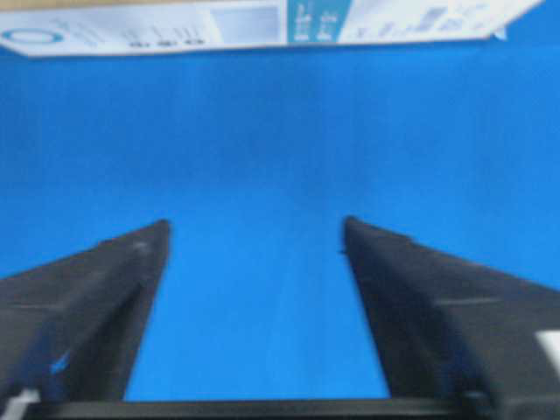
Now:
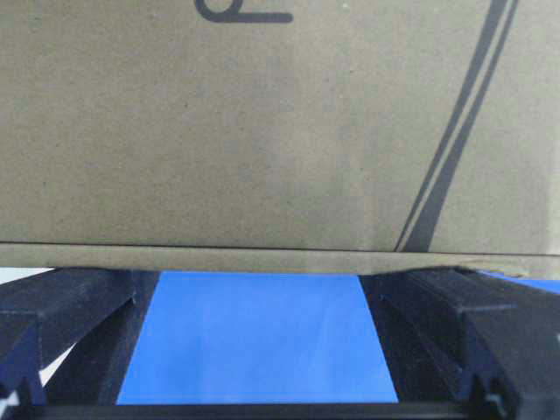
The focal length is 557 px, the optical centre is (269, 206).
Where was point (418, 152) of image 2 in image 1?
out of view
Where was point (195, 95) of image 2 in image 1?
out of view
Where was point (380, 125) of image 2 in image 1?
out of view
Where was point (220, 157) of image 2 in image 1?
out of view
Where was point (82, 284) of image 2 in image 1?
on the gripper
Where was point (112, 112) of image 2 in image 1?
out of view
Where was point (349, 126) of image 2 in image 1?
out of view
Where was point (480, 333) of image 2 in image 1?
on the gripper
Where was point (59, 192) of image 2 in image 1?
out of view
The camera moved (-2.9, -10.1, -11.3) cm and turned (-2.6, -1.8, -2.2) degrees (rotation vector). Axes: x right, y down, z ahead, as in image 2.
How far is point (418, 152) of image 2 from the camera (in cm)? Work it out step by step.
In image 1: out of view, so can't triangulate
Depth by eye ≈ 10.7 cm
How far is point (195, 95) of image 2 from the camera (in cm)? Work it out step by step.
In image 1: out of view, so can't triangulate
Depth by eye ≈ 10.5 cm
